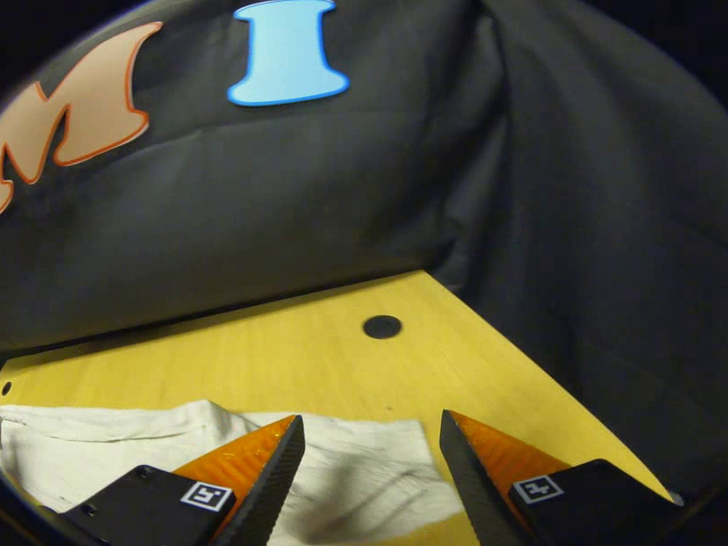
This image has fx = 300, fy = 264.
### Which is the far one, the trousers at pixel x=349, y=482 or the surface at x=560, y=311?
Looks like the surface at x=560, y=311.

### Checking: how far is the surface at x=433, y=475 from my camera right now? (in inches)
Depth: 6.8 inches.

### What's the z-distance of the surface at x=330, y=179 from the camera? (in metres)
I'd estimate 0.359 metres.

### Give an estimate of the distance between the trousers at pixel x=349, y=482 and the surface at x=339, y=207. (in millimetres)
About 360 millimetres apart.

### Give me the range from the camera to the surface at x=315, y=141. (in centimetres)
Somewhere near 32.8 centimetres.

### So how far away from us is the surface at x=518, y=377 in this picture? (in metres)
I'd estimate 0.280 metres.

